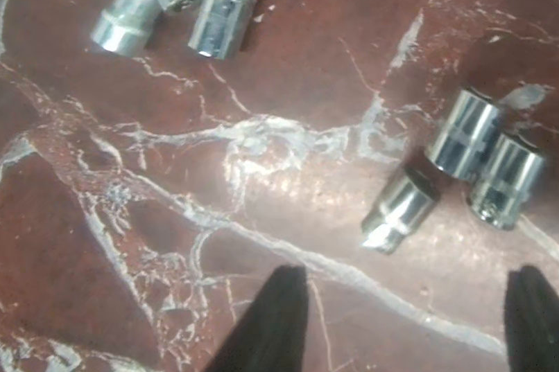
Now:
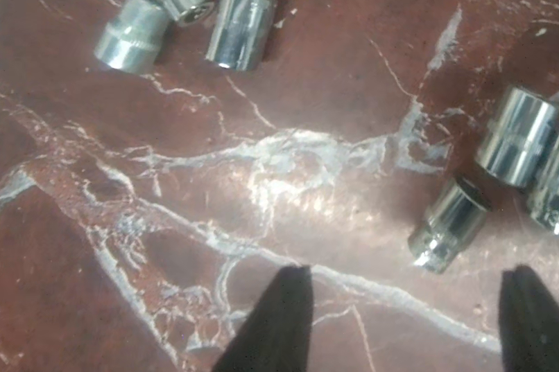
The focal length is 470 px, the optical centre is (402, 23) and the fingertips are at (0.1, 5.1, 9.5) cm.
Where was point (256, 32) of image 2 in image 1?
[235, 24]
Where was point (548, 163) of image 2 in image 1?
[489, 160]
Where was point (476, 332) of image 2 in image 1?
[422, 312]
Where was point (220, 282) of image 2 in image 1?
[194, 250]
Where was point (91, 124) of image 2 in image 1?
[87, 99]
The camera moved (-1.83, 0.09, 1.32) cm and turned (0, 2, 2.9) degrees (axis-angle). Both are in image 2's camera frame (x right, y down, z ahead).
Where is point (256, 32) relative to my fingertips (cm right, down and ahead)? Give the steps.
In image 1: (235, 24)
Lens distortion: small
Without the rotation = (235, 24) rotated by (0, -2, -2.9) degrees = (217, 33)
Disparity in x = 217 − 256 = -39 px
Pixels from centre = 217 − 402 = -185 px
Depth = (focal length × move right − pixels from centre × move ahead) / disparity = (470 × (-1.83) − (-185) × 1.32) / (-39) = (-860.1 − (-244.2)) / (-39) = -615.9 / (-39) = 15.8 cm
Right of the camera = (x − centre x) × depth / focal length = (256 − 402) × 15.8 / 470 = -4.9 cm
Down from the camera = (y − centre y) × depth / focal length = (32 − 23) × 15.8 / 470 = 0.3 cm
Offset = (right, down, depth) − fingertips = (-4.9, 0.3, 15.8) − (0.1, 5.1, 9.5) = (-5.0, -4.8, 6.3) cm
Between the fingers? no
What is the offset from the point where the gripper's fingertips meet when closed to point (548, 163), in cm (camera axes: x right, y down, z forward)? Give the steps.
In image 1: (489, 160)
Lens distortion: small
Without the rotation = (489, 160) rotated by (0, -2, -2.9) degrees = (479, 155)
Disparity in x = 479 − 548 = -69 px
Pixels from centre = 479 − 402 = 77 px
Depth = (focal length × move right − pixels from centre × move ahead) / disparity = (470 × (-1.83) − 77 × 1.32) / (-69) = (-860.1 − 101.64) / (-69) = -961.74 / (-69) = 13.9 cm
Right of the camera ≈ 4.3 cm
Down from the camera ≈ 3.9 cm
Offset = (right, down, depth) − fingertips = (4.3, 3.9, 13.9) − (0.1, 5.1, 9.5) = (4.2, -1.2, 4.4) cm
Between the fingers? no
